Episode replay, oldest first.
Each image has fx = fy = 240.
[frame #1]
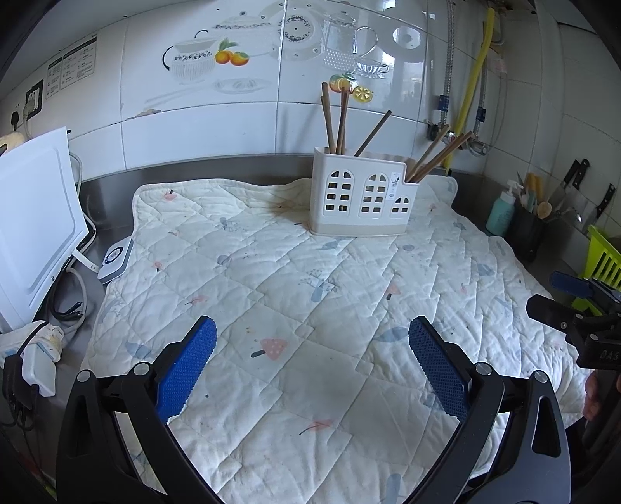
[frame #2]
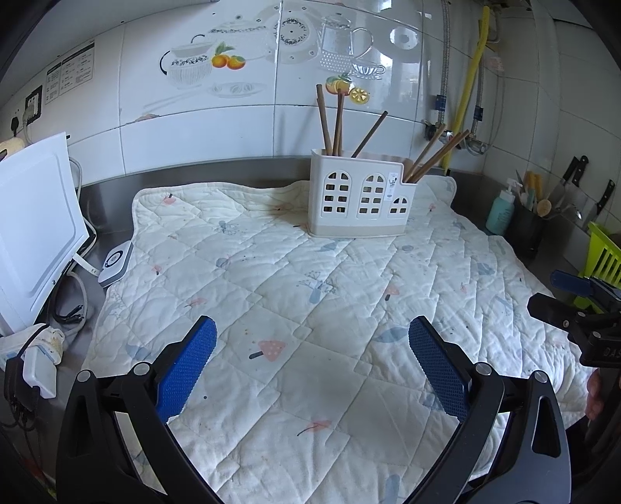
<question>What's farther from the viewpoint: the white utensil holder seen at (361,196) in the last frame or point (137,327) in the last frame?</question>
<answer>white utensil holder seen at (361,196) in the last frame</answer>
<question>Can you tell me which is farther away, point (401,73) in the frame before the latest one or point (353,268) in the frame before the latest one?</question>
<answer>point (401,73) in the frame before the latest one</answer>
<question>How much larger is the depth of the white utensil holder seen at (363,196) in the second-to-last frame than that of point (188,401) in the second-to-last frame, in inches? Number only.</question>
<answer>8.8</answer>
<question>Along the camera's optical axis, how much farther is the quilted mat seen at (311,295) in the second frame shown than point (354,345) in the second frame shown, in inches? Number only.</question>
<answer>2.3</answer>
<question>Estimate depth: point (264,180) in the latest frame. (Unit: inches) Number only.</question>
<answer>18.0</answer>
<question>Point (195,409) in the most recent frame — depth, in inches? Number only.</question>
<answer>6.2</answer>
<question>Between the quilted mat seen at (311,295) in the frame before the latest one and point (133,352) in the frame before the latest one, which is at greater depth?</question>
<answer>quilted mat seen at (311,295) in the frame before the latest one</answer>
